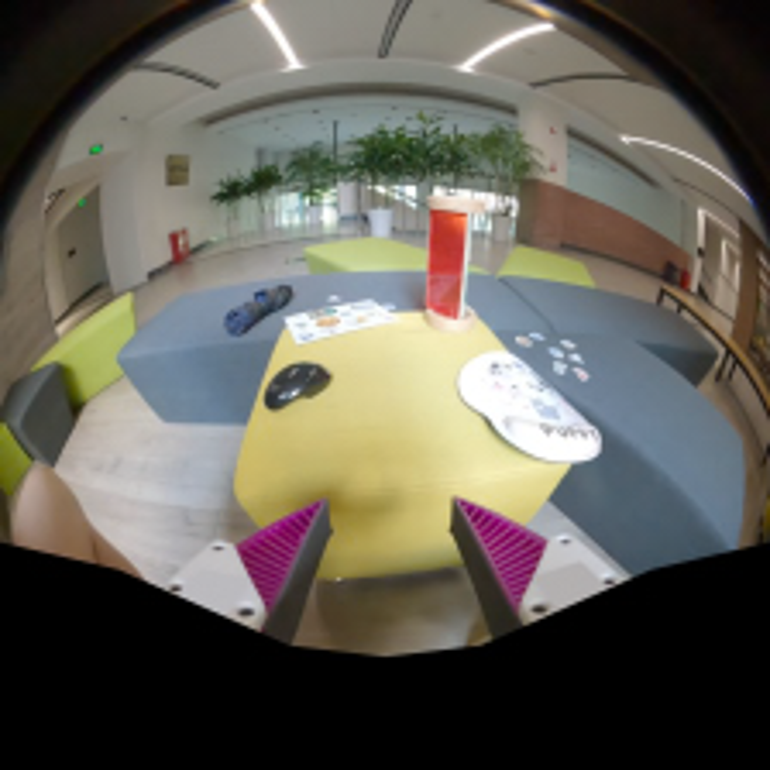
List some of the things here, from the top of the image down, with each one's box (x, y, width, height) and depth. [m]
- green potted plant: [471, 124, 72, 117], 3.024 m
- green potted plant: [340, 127, 72, 110], 2.992 m
- green potted plant: [285, 141, 52, 82], 4.682 m
- green potted plant: [244, 165, 38, 58], 4.714 m
- green potted plant: [210, 172, 34, 65], 4.735 m
- red fire extinguisher box: [168, 227, 21, 38], 3.872 m
- yellow green bench: [302, 237, 124, 38], 1.267 m
- yellow green bench: [498, 248, 97, 41], 1.266 m
- white puppy-shaped board: [457, 351, 145, 113], 0.369 m
- black computer mouse: [265, 361, 65, 48], 0.391 m

